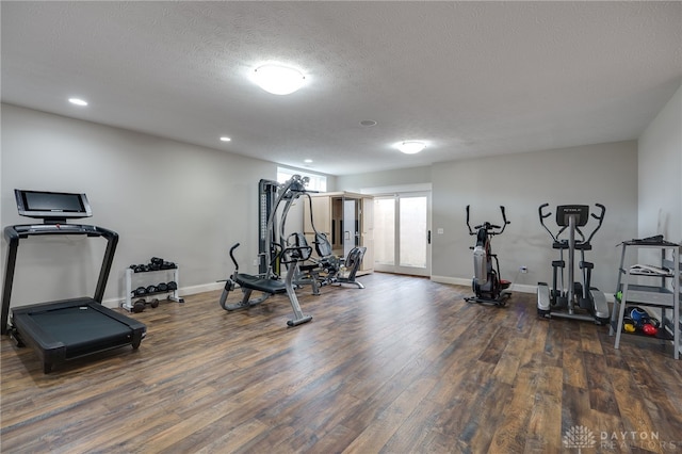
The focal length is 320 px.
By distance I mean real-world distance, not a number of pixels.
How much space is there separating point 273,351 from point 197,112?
3.02 metres

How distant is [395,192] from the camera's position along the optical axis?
320 inches

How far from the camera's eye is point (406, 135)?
5.02 m

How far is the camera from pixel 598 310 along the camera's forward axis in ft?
13.1

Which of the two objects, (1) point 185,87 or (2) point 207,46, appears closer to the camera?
(2) point 207,46

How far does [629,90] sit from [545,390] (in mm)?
3119

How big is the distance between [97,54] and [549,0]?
3378mm

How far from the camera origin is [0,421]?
202 cm

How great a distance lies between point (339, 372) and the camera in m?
2.72

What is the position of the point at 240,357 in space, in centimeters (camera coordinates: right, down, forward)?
(-94, 122, 302)

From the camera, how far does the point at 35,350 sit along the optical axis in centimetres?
277

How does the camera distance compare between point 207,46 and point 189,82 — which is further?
point 189,82

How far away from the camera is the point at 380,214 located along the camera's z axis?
28.1 ft

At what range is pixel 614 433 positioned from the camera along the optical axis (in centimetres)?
192

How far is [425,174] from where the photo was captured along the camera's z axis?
7.60 m

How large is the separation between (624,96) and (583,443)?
3531mm

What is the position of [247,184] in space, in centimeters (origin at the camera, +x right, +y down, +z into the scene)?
(-192, -87, 665)

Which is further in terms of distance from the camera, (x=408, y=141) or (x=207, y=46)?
(x=408, y=141)

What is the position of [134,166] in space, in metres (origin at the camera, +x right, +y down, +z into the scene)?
(-3.18, -0.93, 4.97)

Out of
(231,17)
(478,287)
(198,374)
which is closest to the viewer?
(231,17)

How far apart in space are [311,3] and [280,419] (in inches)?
104

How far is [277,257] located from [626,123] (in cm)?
519

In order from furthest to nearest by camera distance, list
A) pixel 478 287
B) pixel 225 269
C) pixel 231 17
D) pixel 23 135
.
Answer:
pixel 225 269, pixel 478 287, pixel 23 135, pixel 231 17
